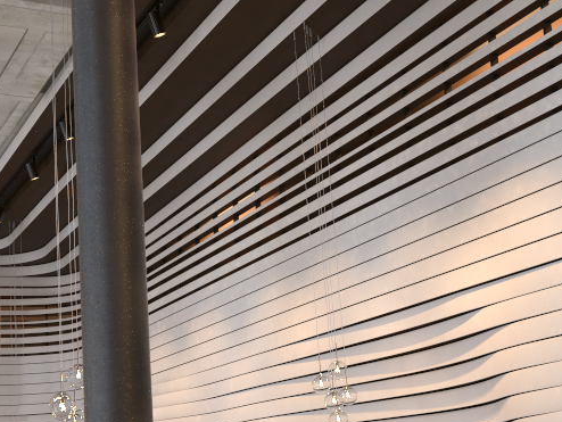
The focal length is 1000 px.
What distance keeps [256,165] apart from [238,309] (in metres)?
1.70

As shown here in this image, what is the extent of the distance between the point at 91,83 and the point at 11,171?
8.64 metres

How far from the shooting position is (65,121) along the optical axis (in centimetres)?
1226

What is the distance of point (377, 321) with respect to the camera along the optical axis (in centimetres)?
932

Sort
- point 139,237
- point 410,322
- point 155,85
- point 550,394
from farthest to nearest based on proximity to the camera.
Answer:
1. point 155,85
2. point 410,322
3. point 550,394
4. point 139,237

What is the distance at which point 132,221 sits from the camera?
18.2ft

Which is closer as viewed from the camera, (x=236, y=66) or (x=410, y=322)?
(x=410, y=322)

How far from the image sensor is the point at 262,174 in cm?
1163

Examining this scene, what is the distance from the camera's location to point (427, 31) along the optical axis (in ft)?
29.7

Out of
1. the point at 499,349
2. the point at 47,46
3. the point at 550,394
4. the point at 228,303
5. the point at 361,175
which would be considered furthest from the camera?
the point at 228,303

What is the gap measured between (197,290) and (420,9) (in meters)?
5.40

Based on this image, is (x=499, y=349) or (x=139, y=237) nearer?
(x=139, y=237)

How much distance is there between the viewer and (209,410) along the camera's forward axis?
40.1ft

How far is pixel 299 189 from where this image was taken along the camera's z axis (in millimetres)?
10848

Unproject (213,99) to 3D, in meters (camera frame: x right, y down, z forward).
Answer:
(-0.75, -1.22, 11.17)

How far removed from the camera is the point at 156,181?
13.5 m

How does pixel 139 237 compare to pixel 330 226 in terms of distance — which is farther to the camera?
pixel 330 226

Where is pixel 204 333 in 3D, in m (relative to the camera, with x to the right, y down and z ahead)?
(-0.97, 1.55, 12.54)

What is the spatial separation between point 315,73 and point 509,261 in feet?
10.8

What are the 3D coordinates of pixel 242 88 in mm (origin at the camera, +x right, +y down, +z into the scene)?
(-414, -1302, 10852)

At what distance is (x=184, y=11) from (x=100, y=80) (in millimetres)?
4309

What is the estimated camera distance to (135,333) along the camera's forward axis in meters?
5.38

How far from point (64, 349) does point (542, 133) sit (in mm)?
11644
